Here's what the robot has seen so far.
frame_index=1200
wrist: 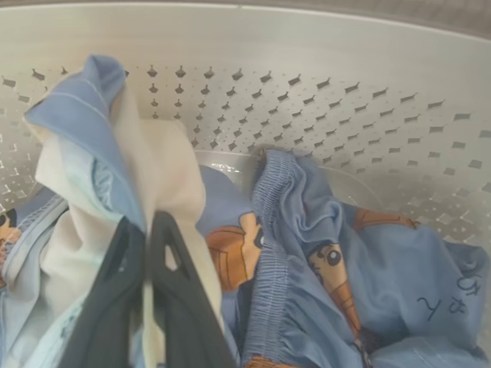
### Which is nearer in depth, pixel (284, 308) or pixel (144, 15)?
Pixel (144, 15).

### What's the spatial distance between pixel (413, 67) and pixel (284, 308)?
113 millimeters.

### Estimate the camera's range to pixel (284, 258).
175 millimeters.

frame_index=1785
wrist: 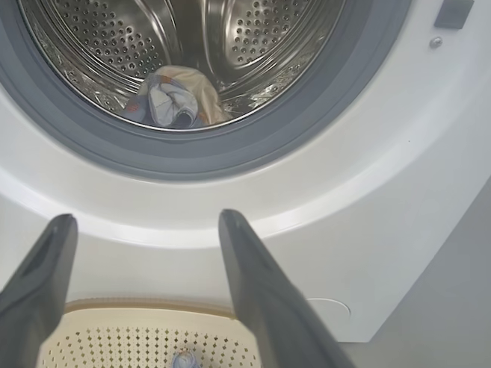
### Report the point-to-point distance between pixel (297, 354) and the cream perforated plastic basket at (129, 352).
491 millimeters.

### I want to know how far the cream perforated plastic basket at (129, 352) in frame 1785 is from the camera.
486 millimeters.

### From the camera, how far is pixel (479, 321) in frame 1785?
667 millimeters.

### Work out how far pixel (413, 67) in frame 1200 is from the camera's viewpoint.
155 millimeters.

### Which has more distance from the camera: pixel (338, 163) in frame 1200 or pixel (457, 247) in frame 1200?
Pixel (338, 163) in frame 1200.

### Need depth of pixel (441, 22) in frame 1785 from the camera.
306 millimeters.

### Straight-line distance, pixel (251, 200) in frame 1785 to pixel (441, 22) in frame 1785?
220 millimeters.

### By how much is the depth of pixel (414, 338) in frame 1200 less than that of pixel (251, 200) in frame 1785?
206 millimeters.

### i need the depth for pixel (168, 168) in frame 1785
365 millimeters.

